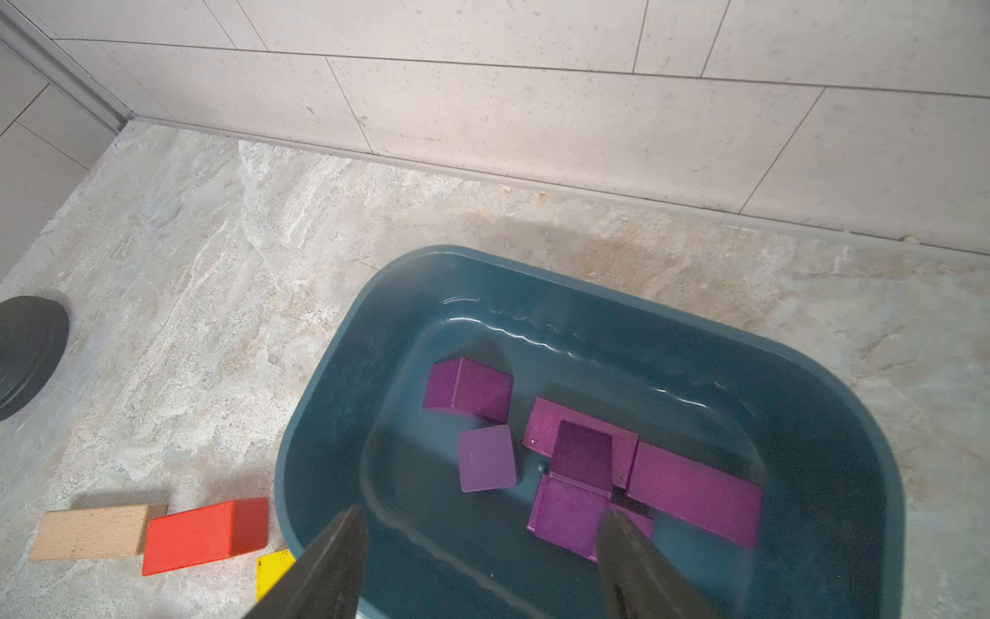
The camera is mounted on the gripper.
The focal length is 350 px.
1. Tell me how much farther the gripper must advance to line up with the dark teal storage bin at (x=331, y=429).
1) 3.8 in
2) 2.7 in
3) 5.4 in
1
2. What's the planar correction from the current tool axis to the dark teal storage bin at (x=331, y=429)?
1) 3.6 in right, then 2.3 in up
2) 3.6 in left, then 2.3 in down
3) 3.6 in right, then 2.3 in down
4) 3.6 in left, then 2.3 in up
2
